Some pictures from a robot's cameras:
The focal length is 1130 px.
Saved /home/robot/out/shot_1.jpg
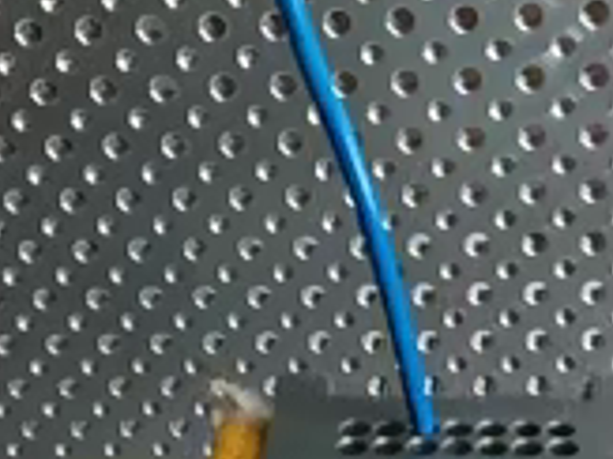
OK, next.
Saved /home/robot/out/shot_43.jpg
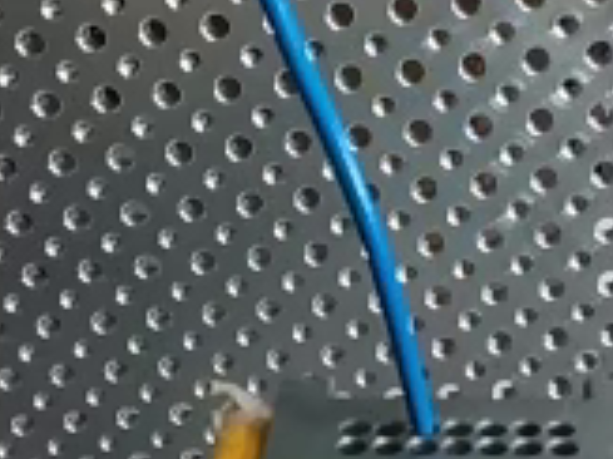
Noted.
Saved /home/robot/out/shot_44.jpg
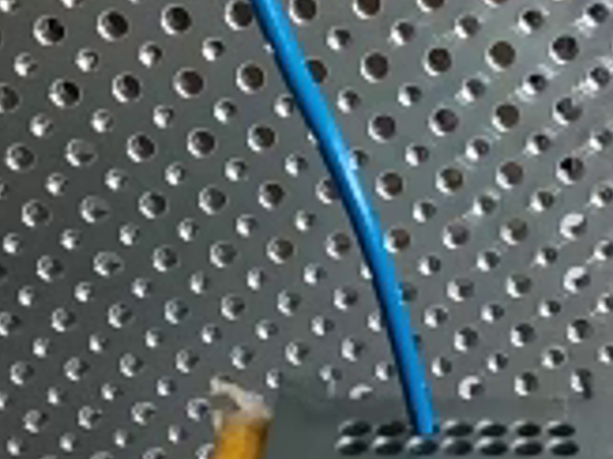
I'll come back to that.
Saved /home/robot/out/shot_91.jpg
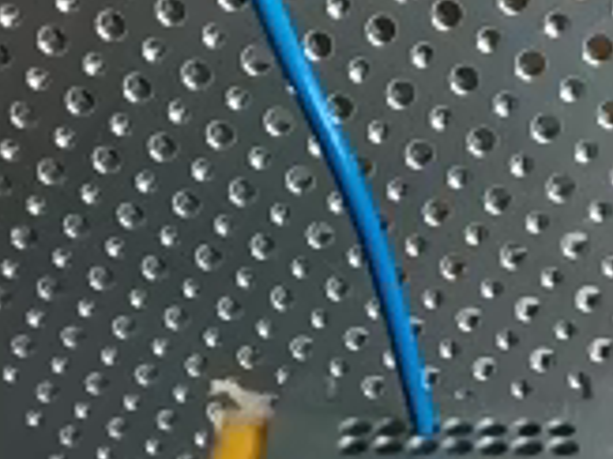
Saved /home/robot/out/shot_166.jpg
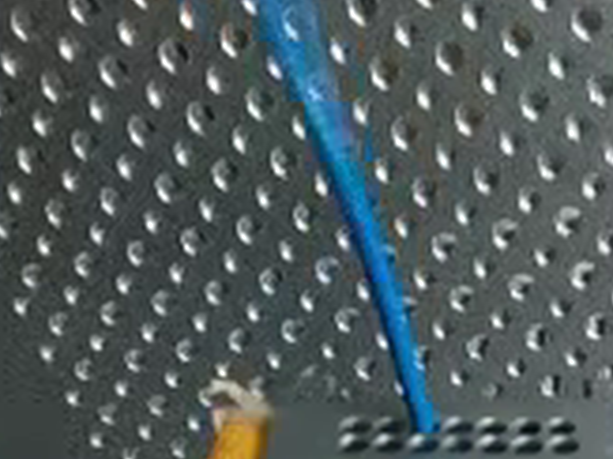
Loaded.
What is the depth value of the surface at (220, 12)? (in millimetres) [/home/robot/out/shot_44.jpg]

362mm

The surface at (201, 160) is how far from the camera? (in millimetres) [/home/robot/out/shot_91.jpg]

369mm

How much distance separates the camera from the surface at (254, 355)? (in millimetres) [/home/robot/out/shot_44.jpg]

408mm

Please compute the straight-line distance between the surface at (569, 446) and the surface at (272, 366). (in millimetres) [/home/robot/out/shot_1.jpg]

317mm

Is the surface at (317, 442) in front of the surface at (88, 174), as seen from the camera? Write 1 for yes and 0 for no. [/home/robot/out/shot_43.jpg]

1

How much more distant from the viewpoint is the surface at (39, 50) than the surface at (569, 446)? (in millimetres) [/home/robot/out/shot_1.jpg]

269mm

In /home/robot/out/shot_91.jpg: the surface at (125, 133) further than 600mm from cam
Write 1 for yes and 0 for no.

0

